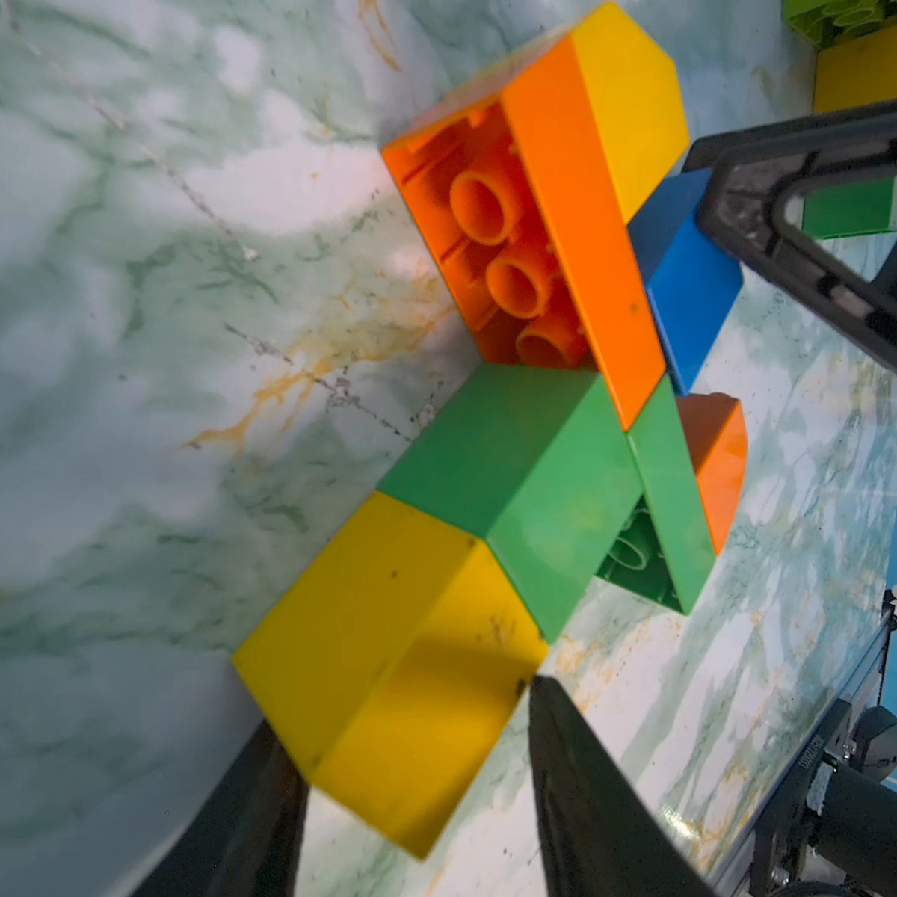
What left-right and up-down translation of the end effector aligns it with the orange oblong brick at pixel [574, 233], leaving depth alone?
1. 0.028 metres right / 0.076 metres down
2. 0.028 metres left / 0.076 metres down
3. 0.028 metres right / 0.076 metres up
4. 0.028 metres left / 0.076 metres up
3
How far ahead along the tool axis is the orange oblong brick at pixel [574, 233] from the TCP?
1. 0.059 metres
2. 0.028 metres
2
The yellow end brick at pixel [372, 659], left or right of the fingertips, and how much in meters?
0.006 metres left.
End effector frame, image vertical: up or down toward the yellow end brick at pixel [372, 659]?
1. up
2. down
1
